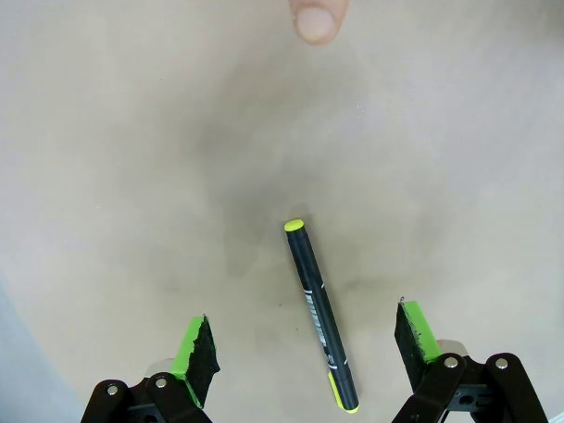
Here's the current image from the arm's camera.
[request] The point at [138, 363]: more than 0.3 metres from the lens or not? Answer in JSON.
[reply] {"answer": false}
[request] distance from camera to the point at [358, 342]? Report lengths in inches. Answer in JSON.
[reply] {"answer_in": 6.9}
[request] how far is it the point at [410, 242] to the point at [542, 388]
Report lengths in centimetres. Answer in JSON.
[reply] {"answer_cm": 20.4}
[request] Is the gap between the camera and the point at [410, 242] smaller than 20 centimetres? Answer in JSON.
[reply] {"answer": true}
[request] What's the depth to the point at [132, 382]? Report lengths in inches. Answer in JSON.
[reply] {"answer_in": 7.9}
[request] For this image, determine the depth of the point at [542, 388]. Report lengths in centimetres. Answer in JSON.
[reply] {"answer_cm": 18.8}
